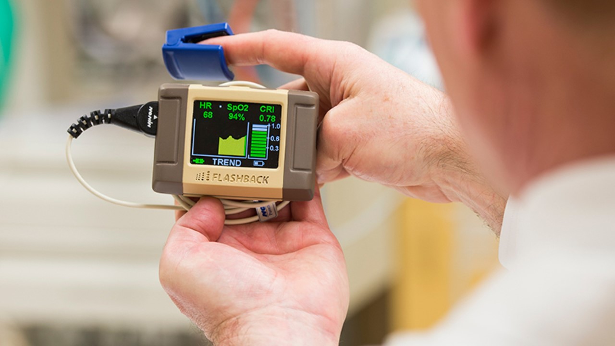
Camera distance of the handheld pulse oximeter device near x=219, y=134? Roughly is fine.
It's about 18 inches away.
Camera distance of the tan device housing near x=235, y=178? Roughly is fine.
It's about 18 inches away.
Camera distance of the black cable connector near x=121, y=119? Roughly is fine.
It's about 18 inches away.
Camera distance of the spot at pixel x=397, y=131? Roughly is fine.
It's about 19 inches away.
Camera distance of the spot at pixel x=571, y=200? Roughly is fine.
It's about 12 inches away.
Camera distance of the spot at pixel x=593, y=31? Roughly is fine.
It's about 11 inches away.
